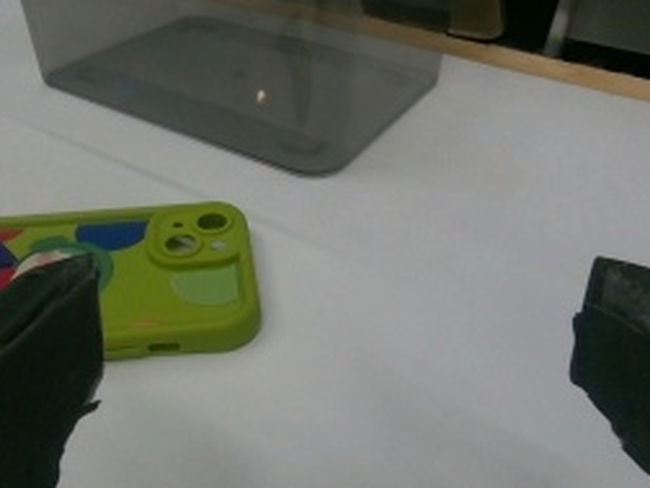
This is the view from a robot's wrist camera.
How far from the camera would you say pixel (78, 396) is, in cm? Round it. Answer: Depth: 8 cm.
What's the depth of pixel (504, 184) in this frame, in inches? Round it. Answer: It's 11 in away.
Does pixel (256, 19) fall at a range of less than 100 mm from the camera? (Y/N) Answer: N
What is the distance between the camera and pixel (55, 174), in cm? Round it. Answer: Maybe 28 cm.
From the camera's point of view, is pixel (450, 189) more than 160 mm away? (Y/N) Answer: Y
